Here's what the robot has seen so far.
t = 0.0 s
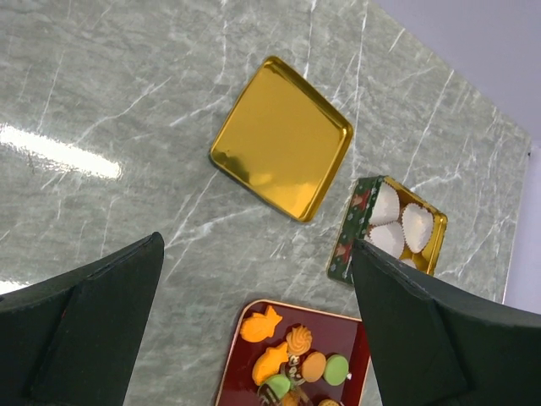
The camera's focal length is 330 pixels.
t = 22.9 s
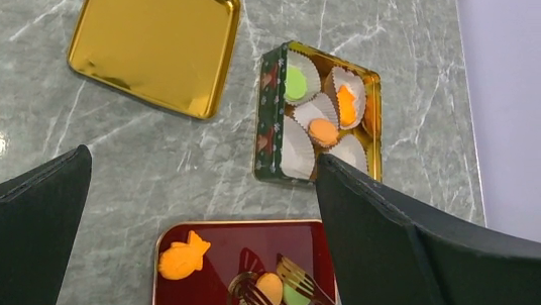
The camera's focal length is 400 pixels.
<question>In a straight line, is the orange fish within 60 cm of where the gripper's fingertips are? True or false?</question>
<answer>true</answer>
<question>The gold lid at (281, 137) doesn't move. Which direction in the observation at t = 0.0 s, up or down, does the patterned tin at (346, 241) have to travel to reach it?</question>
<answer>up</answer>
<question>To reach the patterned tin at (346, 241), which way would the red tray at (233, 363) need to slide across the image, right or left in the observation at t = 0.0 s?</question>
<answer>right</answer>
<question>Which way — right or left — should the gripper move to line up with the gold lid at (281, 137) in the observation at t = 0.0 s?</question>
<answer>right</answer>
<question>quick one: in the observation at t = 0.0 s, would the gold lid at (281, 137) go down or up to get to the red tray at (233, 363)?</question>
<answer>down</answer>
